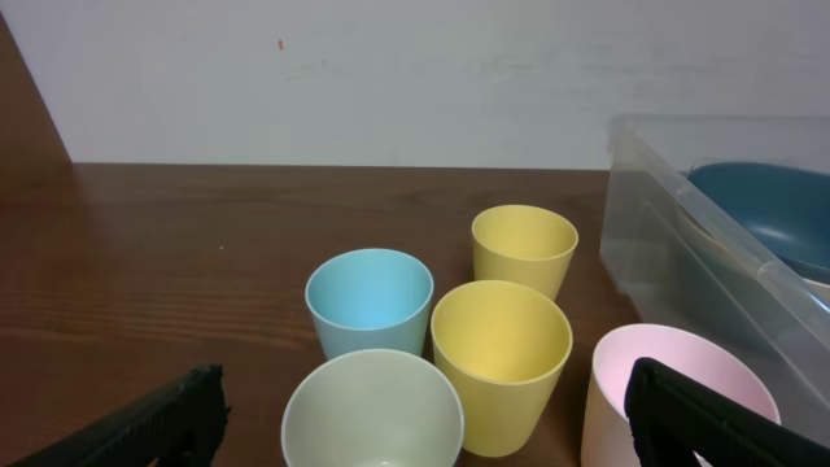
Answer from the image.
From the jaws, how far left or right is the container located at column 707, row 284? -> 170 millimeters right, approximately.
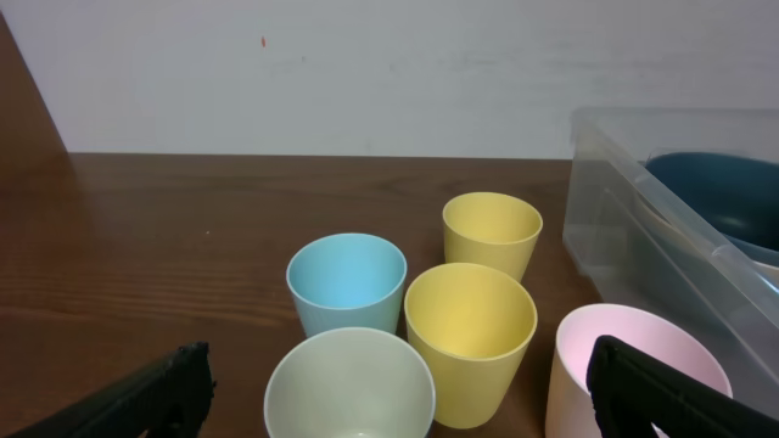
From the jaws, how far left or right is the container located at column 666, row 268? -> 169 millimeters right, approximately.
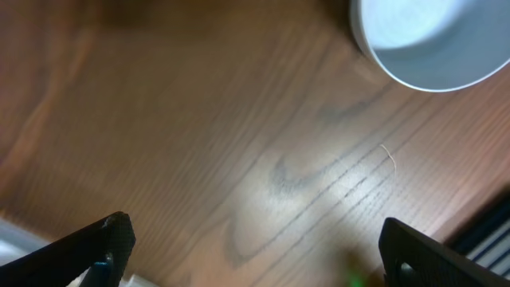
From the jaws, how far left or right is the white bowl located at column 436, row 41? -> 145 millimeters right, approximately.
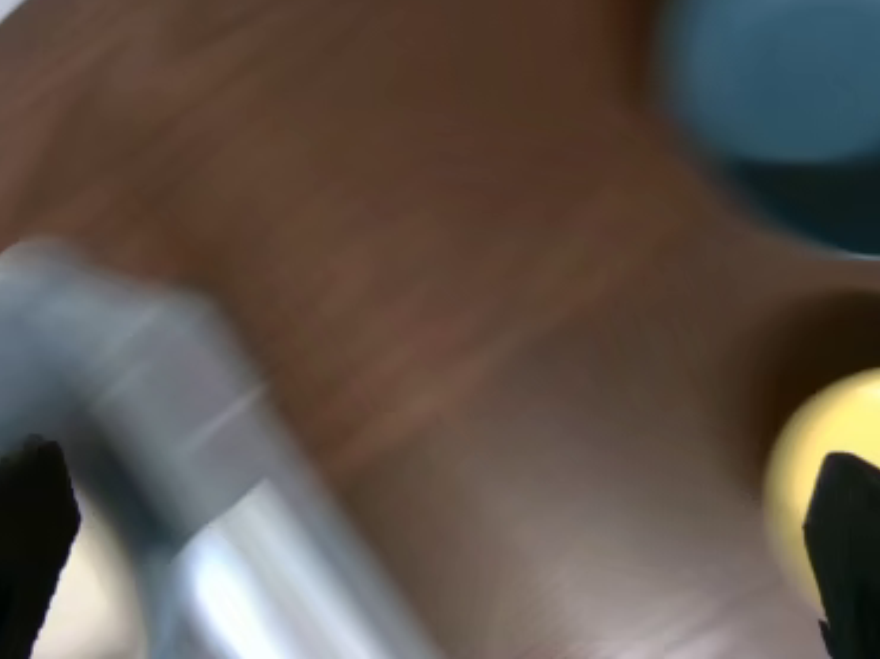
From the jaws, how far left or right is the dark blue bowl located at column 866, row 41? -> 212 millimeters right, approximately.
